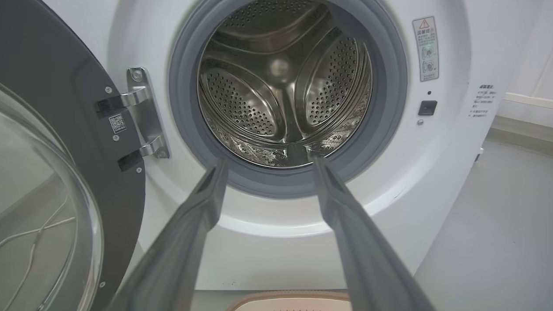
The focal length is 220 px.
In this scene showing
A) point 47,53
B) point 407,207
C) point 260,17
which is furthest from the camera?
point 260,17

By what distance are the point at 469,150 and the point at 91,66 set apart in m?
0.52

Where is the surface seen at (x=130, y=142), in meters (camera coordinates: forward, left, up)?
(0.282, 0.193, 0.017)

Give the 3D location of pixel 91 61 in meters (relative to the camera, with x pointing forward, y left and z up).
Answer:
(0.223, 0.199, 0.101)

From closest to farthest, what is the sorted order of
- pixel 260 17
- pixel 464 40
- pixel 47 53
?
1. pixel 47 53
2. pixel 464 40
3. pixel 260 17

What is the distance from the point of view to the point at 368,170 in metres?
0.38

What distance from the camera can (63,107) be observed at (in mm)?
207

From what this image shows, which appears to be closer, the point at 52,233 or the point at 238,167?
the point at 52,233

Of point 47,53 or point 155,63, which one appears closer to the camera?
point 47,53

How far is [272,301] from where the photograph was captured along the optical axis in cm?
42.0

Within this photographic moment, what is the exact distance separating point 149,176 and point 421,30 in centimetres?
44.9

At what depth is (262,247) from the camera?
1.483 feet

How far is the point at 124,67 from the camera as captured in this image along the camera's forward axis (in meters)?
0.28

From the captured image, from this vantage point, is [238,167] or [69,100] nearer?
[69,100]

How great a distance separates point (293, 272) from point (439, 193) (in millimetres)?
339

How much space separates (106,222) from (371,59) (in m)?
0.42

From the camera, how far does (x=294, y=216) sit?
0.43m

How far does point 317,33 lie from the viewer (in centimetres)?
60.0

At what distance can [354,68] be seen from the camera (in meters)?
0.67

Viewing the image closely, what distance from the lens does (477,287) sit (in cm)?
54.7

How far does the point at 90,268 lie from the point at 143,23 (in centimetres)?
27.7

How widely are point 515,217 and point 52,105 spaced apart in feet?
4.04

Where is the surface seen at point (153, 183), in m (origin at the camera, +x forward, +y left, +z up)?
(0.366, 0.209, -0.047)
